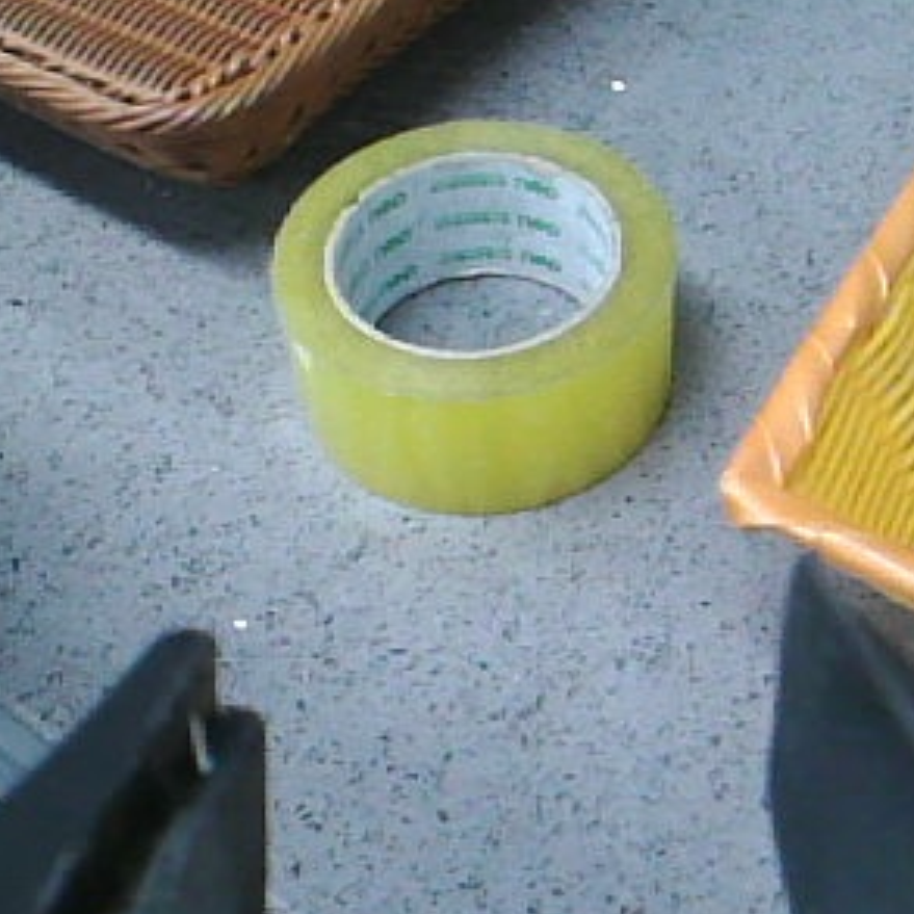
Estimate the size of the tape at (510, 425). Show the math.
Actual size ≈ 10.3 cm
Opposite edges: (282, 318), (672, 318)
Apparent size = 672 - 282 = 390 px
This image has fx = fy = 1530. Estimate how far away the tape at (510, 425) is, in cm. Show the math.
Depth = focal length × actual size / apparent size = 1530 × 10.3 / 390 = 40.4 cm
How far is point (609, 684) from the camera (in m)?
0.375
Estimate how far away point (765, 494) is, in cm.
32.5
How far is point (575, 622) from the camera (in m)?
0.389
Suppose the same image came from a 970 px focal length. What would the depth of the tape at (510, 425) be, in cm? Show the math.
Depth = focal length × actual size / apparent size = 970 × 10.3 / 390 = 25.6 cm
